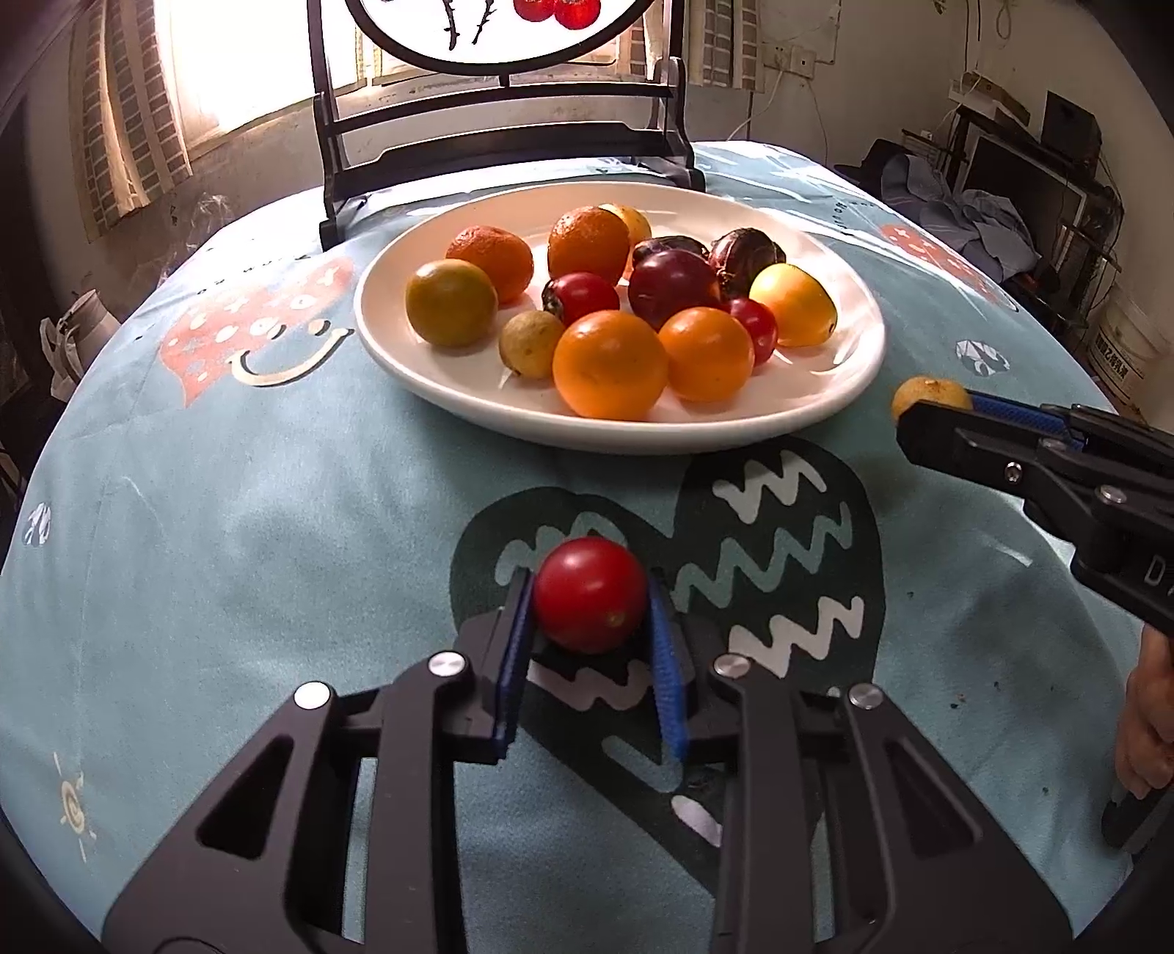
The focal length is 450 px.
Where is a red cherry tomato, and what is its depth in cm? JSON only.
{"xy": [588, 588], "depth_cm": 10.1}
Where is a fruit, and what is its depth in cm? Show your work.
Location: (609, 359)
Edges: (553, 365), (668, 365)
Size in pixels = 668 - 553 = 115 px
True size: about 3.6 cm
Distance = focal length * true size / size in pixels = 450 * 3.6 / 115 = 14.1 cm
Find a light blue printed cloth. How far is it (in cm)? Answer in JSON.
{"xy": [218, 544], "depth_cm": 12.7}
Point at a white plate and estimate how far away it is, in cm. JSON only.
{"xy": [800, 385], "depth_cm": 17.1}
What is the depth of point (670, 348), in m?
0.15
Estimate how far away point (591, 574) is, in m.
0.10
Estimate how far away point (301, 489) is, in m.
0.14
